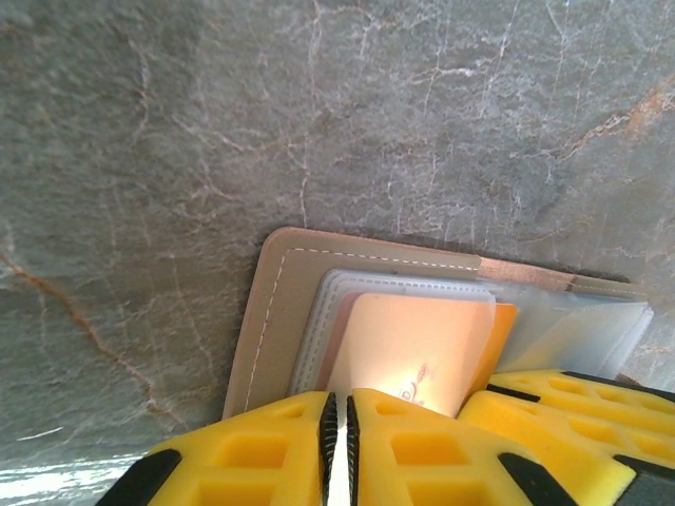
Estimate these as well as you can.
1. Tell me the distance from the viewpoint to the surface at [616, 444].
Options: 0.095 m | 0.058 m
0.095 m
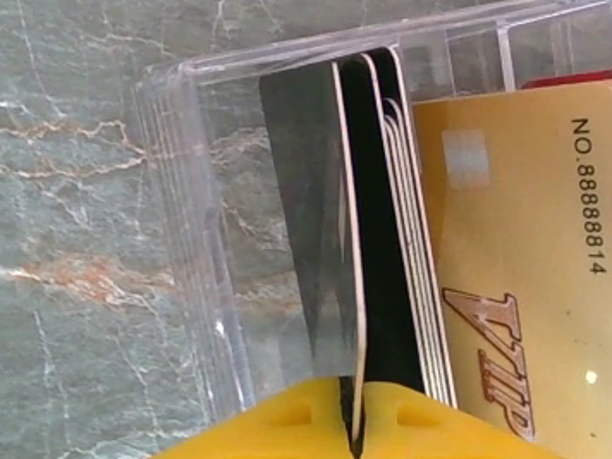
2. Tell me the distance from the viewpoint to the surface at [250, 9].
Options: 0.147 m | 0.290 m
0.147 m
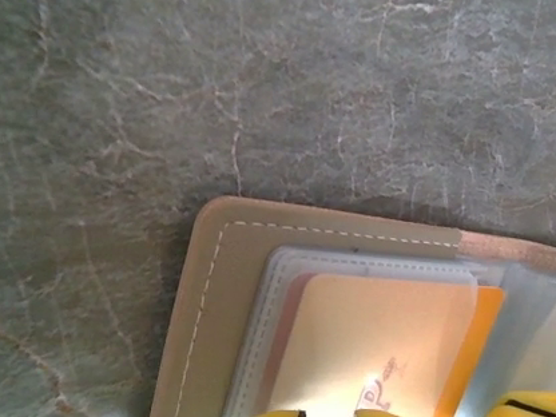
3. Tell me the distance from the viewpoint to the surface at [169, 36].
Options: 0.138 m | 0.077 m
0.077 m
